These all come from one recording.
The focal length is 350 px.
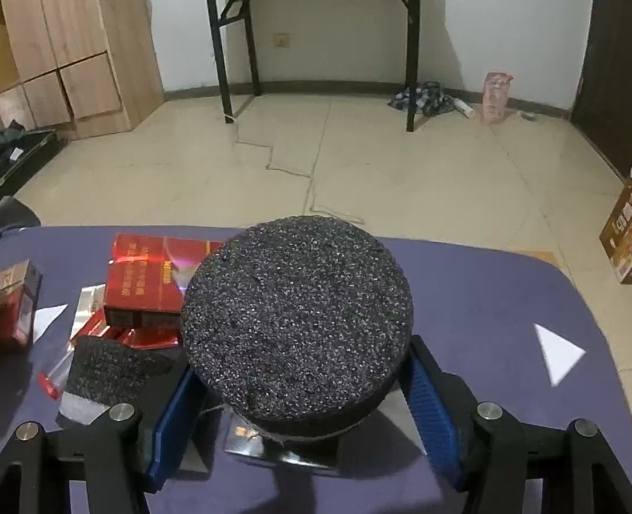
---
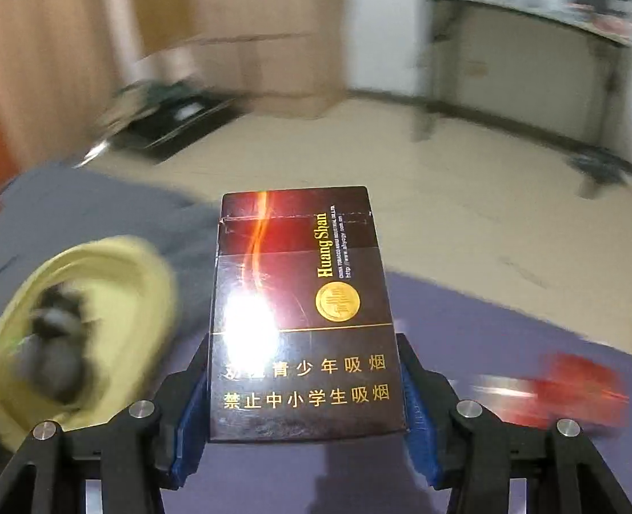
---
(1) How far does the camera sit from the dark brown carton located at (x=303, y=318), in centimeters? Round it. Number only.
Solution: 10
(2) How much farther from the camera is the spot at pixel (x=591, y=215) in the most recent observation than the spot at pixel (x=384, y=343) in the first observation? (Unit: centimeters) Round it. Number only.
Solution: 94
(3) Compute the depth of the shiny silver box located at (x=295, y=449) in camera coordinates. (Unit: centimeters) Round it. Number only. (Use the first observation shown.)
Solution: 15
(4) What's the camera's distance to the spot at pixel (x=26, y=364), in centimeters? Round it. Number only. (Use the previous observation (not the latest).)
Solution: 21
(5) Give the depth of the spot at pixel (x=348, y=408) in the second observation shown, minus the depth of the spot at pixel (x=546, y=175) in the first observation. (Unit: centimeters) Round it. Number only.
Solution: -109
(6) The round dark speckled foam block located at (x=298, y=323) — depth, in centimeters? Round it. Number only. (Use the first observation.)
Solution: 9
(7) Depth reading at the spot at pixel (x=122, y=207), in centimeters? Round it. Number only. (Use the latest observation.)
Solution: 45
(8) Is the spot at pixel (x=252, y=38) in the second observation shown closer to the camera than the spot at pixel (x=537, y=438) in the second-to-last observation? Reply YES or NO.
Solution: NO
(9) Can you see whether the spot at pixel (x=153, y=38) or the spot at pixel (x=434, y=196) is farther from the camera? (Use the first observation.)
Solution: spot at pixel (x=153, y=38)
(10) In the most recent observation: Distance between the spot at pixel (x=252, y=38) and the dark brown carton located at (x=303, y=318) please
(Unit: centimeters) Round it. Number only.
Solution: 187
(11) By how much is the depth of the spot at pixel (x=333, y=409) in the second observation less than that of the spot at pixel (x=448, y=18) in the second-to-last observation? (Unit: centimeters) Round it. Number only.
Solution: 124
